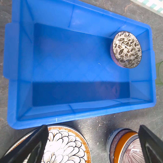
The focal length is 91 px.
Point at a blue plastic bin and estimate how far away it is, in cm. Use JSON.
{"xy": [20, 56], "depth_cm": 16.1}
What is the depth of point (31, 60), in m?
0.231
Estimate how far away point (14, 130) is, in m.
0.222
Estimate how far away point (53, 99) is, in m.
0.255
